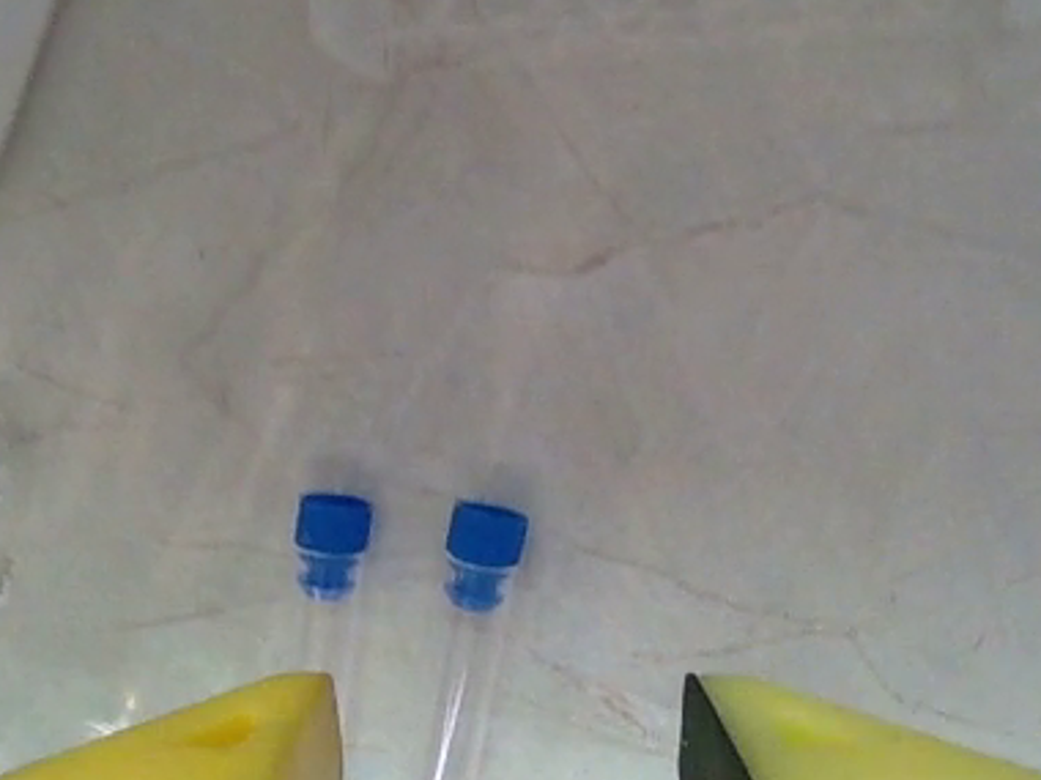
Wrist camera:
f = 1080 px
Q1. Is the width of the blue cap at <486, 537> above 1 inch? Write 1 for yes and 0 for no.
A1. 0

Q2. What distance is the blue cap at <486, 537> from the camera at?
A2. 8.4 inches

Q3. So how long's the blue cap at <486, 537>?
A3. 0.9 inches

